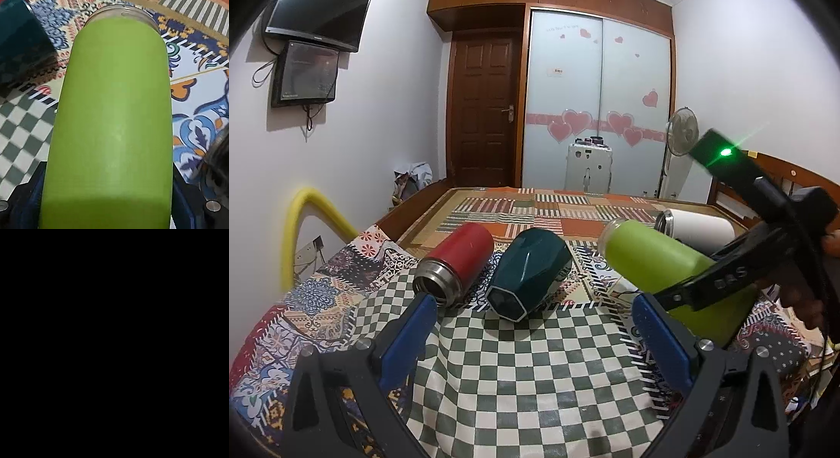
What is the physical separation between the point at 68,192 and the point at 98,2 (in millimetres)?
224

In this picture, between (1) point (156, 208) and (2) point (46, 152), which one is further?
(2) point (46, 152)

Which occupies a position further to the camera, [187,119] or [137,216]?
[187,119]

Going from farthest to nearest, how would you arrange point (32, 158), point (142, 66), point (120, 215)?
point (32, 158) → point (142, 66) → point (120, 215)

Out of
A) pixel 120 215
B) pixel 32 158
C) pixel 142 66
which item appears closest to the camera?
pixel 120 215

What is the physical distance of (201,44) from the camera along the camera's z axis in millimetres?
194

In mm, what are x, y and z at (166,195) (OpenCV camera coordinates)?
(23, 36, 83)

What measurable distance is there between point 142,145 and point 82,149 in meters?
0.025

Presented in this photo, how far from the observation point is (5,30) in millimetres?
124

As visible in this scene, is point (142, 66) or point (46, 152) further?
point (46, 152)

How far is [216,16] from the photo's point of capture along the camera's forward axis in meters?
0.463

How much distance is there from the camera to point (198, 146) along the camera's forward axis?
0.153m

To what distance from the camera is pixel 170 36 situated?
0.199 metres

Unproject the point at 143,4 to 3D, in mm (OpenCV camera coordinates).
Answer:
(78, -287, 475)

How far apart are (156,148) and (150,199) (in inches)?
0.89

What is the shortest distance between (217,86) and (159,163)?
0.127m

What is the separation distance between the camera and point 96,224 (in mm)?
69

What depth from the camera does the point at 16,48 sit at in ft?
0.441

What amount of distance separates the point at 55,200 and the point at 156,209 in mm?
43

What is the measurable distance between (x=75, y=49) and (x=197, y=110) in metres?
0.113

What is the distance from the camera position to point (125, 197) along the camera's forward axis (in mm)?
74

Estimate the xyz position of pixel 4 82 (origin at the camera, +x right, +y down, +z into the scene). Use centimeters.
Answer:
(-9.5, -2.8, 15.7)

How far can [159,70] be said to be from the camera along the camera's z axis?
0.110 meters
